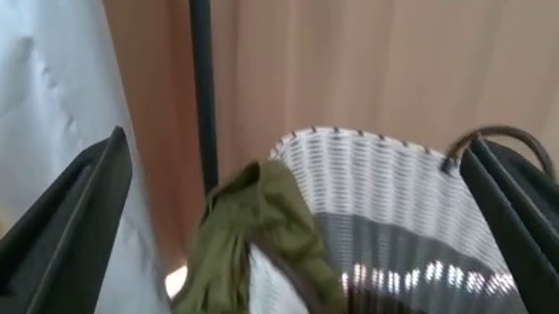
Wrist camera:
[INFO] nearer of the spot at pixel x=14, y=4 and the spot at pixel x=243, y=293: spot at pixel x=14, y=4
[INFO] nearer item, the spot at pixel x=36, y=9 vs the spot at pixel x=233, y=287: spot at pixel x=36, y=9
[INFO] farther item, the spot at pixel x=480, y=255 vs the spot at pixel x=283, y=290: spot at pixel x=480, y=255
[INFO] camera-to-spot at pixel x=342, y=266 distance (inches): 31.1
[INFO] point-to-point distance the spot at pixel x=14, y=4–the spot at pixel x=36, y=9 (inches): 0.6
